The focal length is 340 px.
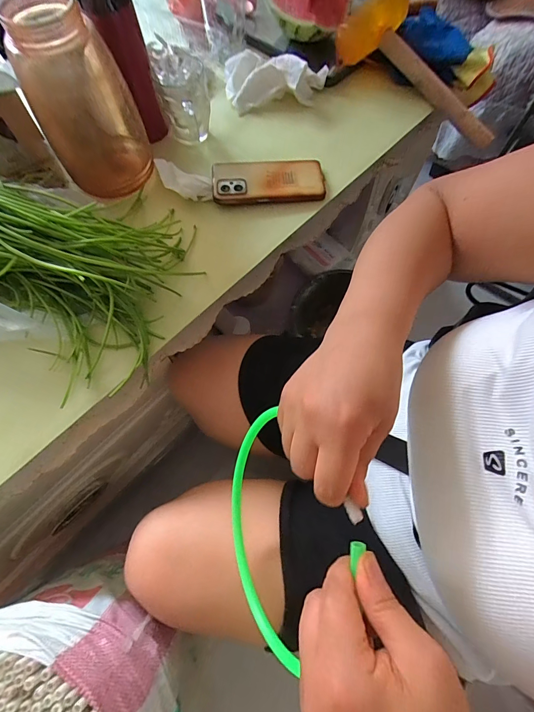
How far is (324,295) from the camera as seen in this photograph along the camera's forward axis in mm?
775

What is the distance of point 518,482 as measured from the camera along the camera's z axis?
222mm

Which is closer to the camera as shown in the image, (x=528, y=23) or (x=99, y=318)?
(x=99, y=318)

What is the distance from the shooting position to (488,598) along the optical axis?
217mm

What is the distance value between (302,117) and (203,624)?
0.76 m

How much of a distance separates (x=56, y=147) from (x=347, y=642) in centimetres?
61.9

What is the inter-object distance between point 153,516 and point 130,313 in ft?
0.80

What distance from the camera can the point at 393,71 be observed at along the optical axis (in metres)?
0.60

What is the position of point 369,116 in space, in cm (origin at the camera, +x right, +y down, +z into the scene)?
(19.2, -45.0, 64.1)

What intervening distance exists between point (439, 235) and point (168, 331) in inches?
12.40

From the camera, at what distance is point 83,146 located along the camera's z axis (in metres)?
0.47

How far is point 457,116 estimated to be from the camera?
62.2 centimetres

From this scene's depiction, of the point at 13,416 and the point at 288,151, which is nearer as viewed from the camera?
the point at 13,416

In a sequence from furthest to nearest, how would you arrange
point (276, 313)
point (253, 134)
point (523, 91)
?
1. point (523, 91)
2. point (276, 313)
3. point (253, 134)

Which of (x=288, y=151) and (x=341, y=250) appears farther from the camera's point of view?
(x=341, y=250)

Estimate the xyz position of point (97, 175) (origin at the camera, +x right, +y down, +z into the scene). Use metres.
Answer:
(-0.247, -0.262, 0.496)

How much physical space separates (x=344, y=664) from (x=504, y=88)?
128.7 cm

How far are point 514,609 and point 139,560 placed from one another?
1.084 ft

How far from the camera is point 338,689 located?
0.545 feet

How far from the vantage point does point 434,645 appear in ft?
0.59

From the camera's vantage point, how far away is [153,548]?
36.2cm

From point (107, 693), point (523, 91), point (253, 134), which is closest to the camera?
point (107, 693)

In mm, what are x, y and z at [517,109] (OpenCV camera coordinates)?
(676, -667, 920)
